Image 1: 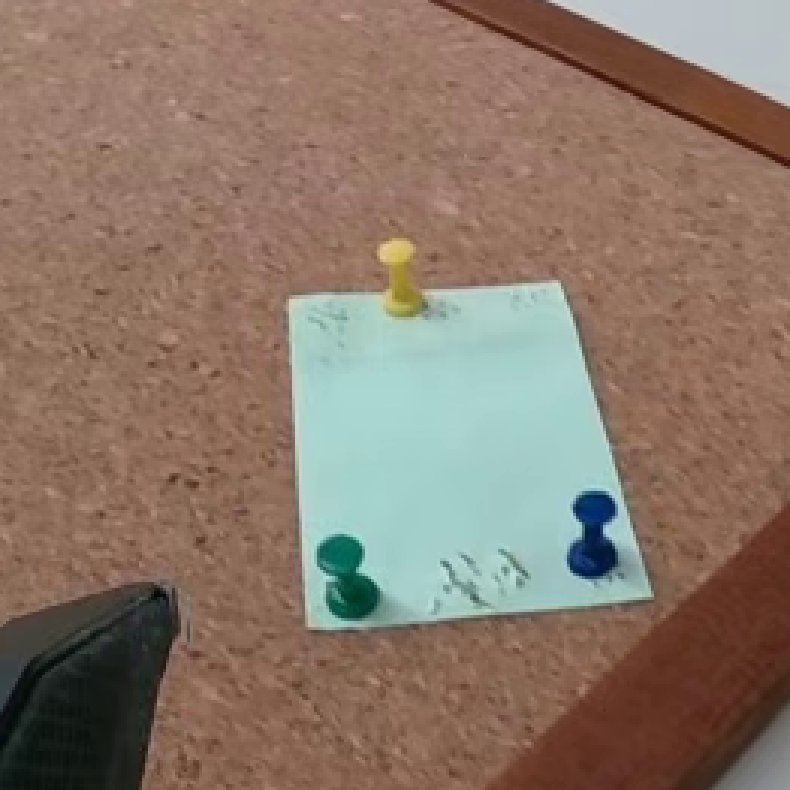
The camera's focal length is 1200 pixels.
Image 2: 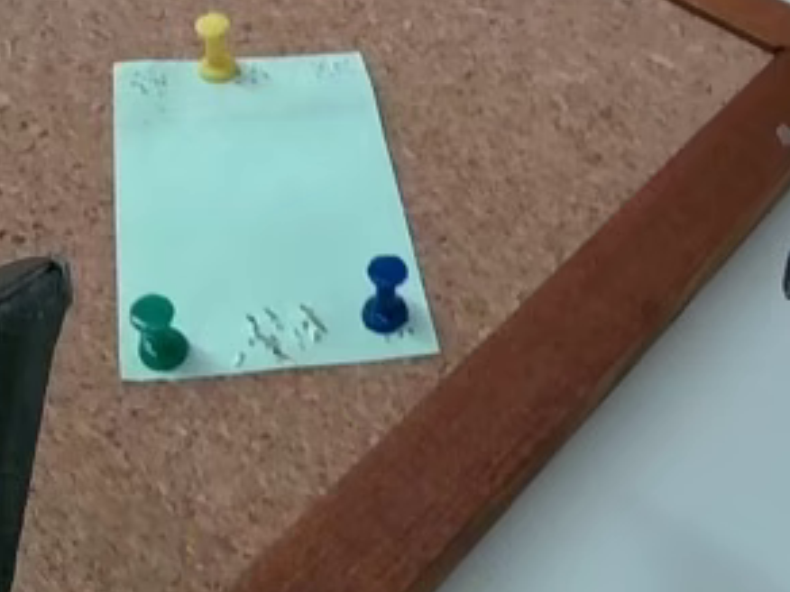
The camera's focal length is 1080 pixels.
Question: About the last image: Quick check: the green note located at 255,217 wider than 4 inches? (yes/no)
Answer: No

